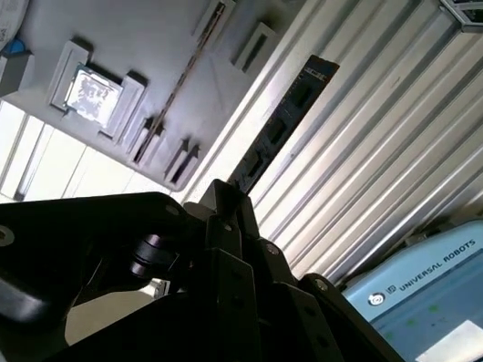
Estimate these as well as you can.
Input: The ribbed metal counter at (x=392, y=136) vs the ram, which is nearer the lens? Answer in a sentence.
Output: Comparing the ribbed metal counter with the ram, the nearer to the camera is the ram.
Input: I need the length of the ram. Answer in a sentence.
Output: End to end, the ram spans about 0.060 metres.
